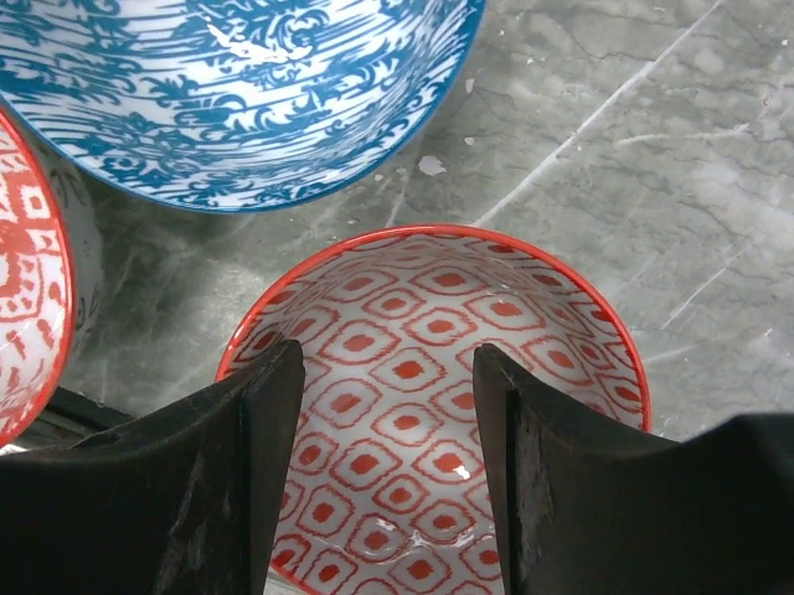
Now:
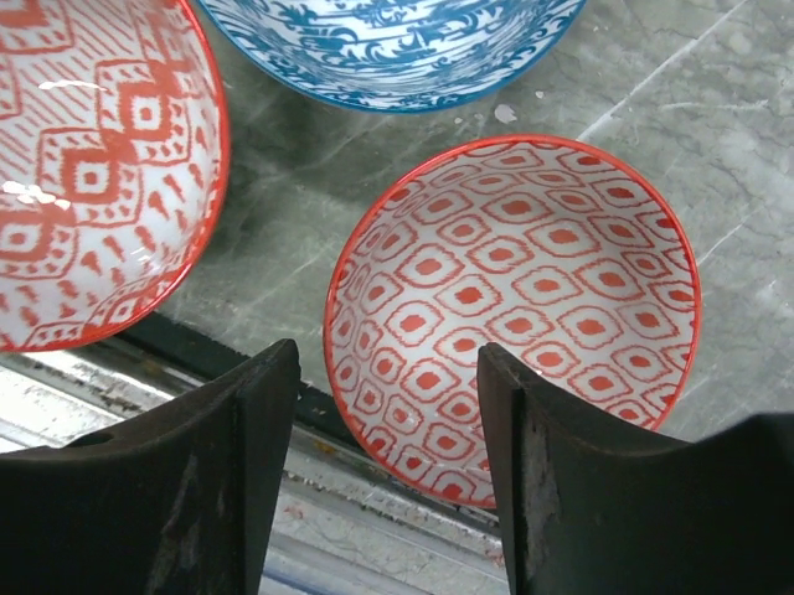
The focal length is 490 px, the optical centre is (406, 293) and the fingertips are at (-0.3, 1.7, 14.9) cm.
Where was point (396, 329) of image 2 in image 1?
[325, 411]
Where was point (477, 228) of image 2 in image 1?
[409, 301]
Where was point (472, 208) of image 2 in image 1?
[398, 283]
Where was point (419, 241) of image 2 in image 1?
[343, 318]
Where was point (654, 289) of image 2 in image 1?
[601, 380]
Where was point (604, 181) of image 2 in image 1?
[526, 268]
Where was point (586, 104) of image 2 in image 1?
[525, 147]
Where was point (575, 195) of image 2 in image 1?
[505, 273]
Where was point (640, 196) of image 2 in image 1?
[568, 286]
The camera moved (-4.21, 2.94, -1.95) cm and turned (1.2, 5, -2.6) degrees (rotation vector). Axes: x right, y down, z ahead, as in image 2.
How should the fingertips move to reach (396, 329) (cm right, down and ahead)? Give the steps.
In image 1: (325, 411)
Lens distortion: small
Corrected for the turn = (325, 411) rotated by (-1.2, -5, 2.6) degrees = (274, 419)
Disparity in x = 274 - 396 = -122 px
Pixels from centre = 274 - 406 = -132 px
Depth = (focal length · move right - pixels from centre · move ahead) / disparity = (490 · (-4.21) - (-132) · (-1.95)) / (-122) = (-2062.9 - 257.4) / (-122) = -2320.3 / (-122) = 19.0 cm
Right of the camera = (x - centre x) · depth / focal length = (396 - 406) · 19.0 / 490 = -0.4 cm
Down from the camera = (y - centre y) · depth / focal length = (329 - 293) · 19.0 / 490 = 1.4 cm
From the fingertips = (right, down, depth) - fingertips = (-0.4, 1.4, 19.0) - (-0.3, 1.7, 14.9) = (-0.1, -0.3, 4.1) cm
Between the fingers? no
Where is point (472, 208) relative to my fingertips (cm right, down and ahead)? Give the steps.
In image 1: (398, 283)
Lens distortion: small
Corrected for the turn = (398, 283) rotated by (-1.2, -5, 2.6) degrees = (355, 292)
Disparity in x = 355 - 472 = -117 px
Pixels from centre = 355 - 406 = -51 px
Depth = (focal length · move right - pixels from centre · move ahead) / disparity = (490 · (-4.21) - (-51) · (-1.95)) / (-117) = (-2062.9 - 99.45) / (-117) = -2162.35 / (-117) = 18.5 cm
Right of the camera = (x - centre x) · depth / focal length = (472 - 406) · 18.5 / 490 = 2.5 cm
Down from the camera = (y - centre y) · depth / focal length = (208 - 293) · 18.5 / 490 = -3.2 cm
From the fingertips = (right, down, depth) - fingertips = (2.5, -3.2, 18.5) - (-0.3, 1.7, 14.9) = (2.8, -4.9, 3.6) cm
Between the fingers? no
